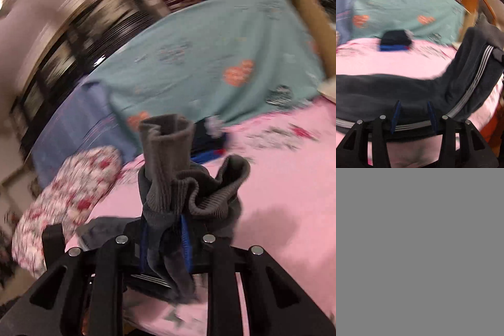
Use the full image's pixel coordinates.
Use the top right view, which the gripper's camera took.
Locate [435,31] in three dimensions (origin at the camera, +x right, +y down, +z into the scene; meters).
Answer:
(0.178, -0.548, 0.695)

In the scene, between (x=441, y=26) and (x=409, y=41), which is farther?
(x=441, y=26)

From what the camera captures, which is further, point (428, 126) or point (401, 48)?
point (401, 48)

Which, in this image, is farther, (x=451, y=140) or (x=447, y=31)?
(x=447, y=31)

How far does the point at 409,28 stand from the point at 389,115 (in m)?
0.730

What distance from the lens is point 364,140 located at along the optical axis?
0.150 ft

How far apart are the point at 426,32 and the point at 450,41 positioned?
0.351 metres

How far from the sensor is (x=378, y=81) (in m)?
0.188

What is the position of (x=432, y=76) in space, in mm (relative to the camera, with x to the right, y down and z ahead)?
(54, -29, 327)

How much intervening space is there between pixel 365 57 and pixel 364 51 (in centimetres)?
8.1

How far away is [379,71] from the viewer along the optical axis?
282 millimetres

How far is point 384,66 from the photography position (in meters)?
0.311

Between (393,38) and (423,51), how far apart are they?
229mm

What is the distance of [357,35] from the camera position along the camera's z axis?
435mm

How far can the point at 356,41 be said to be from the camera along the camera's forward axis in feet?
1.346

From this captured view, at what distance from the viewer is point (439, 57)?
533mm

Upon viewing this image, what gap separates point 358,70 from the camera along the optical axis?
10.04 inches
